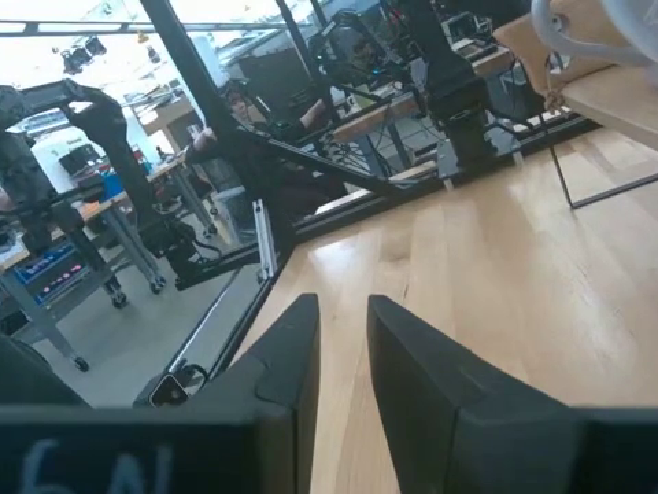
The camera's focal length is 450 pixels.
Move the jaws to point at the handle at 561,43: how far each way?
A) 13.4 centimetres to the left / 7.6 centimetres down
B) 13.4 centimetres to the right / 7.6 centimetres up
C) 13.4 centimetres to the left / 7.6 centimetres up
D) 13.4 centimetres to the right / 7.6 centimetres down
B
Tell me how far into the scene the handle at 561,43 sits, measured from the camera.
A) 8.8 centimetres
B) 12.5 centimetres
C) 17.7 centimetres
D) 25.0 centimetres
D
